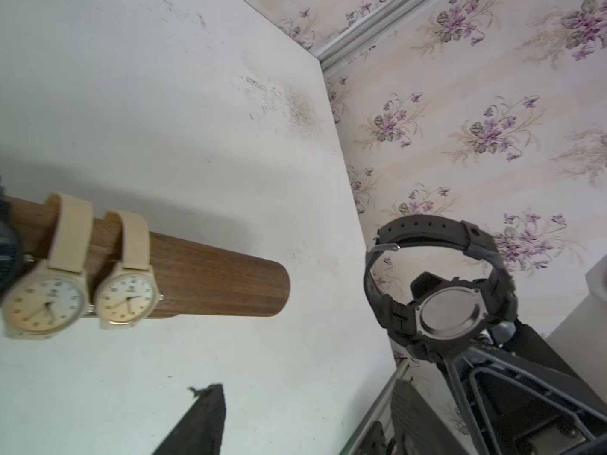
Input: Quick one: fingertip distance to the black-faced watch at (457, 307)? Use a full sentence.
Output: The distance from the fingertips to the black-faced watch at (457, 307) is 114 mm.
Input: With 80 mm more along my pointing direction, would I still be short of the dark wooden stand at (209, 281)?
Output: yes
Input: Work out how far left or right the dark wooden stand at (209, 281) is from the claw. Use a full sentence.
Output: Lining my fingers up with the dark wooden stand at (209, 281) takes a sideways move of 77 mm to the left.
